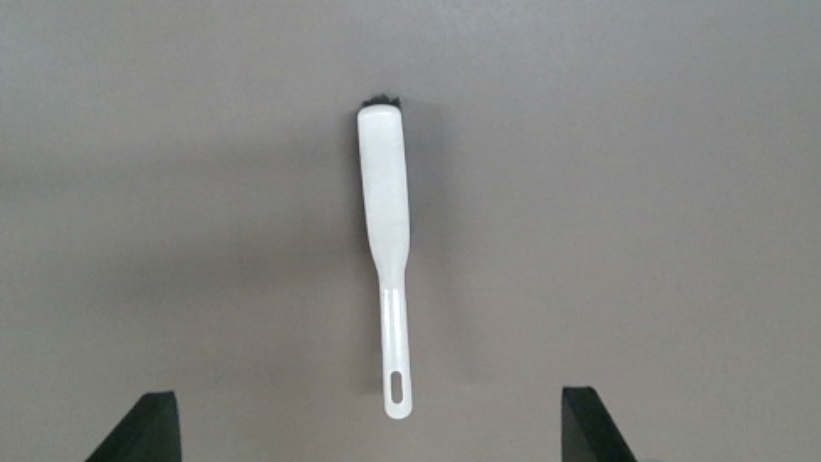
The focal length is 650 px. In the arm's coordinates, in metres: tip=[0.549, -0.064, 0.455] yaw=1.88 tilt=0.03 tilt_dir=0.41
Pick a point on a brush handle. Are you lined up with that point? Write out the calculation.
Brush handle: at (393, 296)
Going straight down, the gripper lands at: (395, 161)
Offset right in the picture ≈ -0.004 m
Offset up in the picture ≈ -0.123 m
Picture right, in the arm's axes = (cos(yaw), sin(yaw)) = (cos(1.88), sin(1.88)) = (-0.304, 0.953)
Picture up, in the arm's axes = (-sin(yaw), cos(yaw)) = (-0.953, -0.304)
Move = offset right · picture right + offset up · picture up = -0.004 · (-0.304, 0.953) + (-0.123) · (-0.953, -0.304) = (0.118, 0.034) m
New position = tip + move = (0.549, -0.064) + (0.118, 0.034) = (0.667, -0.030) m
Length of the move = √(0.118² + 0.034²) = 0.123 m
Lined up (within 0.02 m)? 0.123 ≥ 0.02, so no
